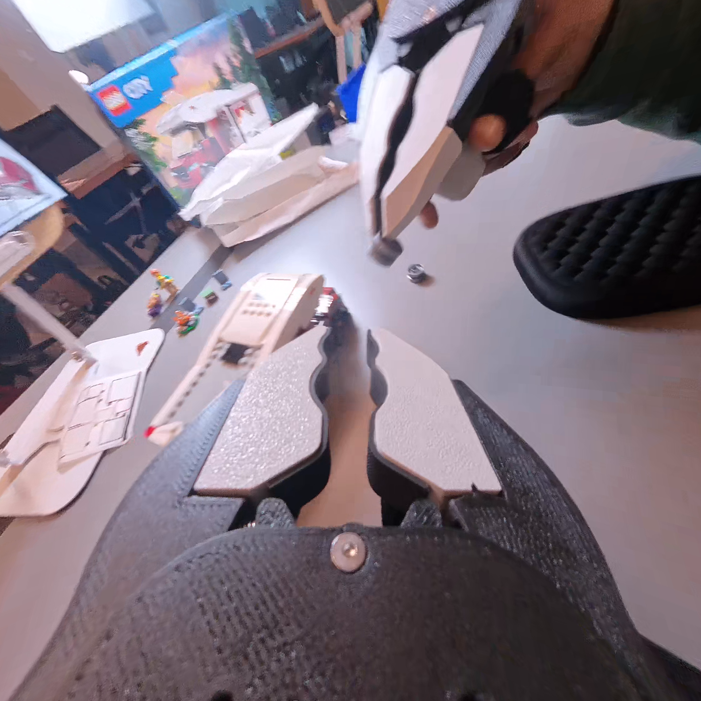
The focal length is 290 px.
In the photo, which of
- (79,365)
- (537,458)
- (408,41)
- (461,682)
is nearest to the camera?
(461,682)

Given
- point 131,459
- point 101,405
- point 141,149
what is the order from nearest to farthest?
point 131,459 → point 101,405 → point 141,149

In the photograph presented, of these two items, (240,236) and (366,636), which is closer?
(366,636)

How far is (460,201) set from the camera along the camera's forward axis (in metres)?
0.365

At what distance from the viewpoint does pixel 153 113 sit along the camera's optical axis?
473 millimetres

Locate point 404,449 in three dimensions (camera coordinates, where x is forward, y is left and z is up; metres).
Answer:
(0.072, -0.013, -0.024)

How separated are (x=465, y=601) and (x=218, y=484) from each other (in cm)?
5.1

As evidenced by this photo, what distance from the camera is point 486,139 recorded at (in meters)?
0.144

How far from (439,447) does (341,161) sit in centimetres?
62.2

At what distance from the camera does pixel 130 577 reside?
50mm

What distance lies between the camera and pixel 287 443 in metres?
0.073

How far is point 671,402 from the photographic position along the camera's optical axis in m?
0.178

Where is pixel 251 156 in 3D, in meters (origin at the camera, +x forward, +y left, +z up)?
(0.427, 0.143, 0.281)

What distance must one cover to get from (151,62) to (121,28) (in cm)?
9.9

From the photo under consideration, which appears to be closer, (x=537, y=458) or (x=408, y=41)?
(x=537, y=458)

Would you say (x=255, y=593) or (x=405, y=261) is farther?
(x=405, y=261)

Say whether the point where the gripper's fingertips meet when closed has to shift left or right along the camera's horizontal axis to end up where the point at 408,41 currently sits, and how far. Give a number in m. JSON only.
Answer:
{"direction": "right", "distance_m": 0.031}

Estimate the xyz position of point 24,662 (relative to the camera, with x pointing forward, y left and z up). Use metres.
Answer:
(0.204, 0.226, -0.216)

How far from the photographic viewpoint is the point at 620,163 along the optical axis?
0.315 metres

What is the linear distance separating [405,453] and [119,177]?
7.153 ft

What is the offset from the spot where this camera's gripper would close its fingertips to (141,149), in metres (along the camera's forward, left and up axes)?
(0.343, 0.345, 0.325)

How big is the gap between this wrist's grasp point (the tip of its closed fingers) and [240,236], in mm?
389

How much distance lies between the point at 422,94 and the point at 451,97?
0.019 metres

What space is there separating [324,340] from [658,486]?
197mm

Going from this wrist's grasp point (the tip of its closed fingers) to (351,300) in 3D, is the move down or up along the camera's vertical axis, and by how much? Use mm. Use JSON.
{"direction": "up", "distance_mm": 45}

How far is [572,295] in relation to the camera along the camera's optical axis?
224mm

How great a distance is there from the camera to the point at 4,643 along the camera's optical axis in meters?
0.216
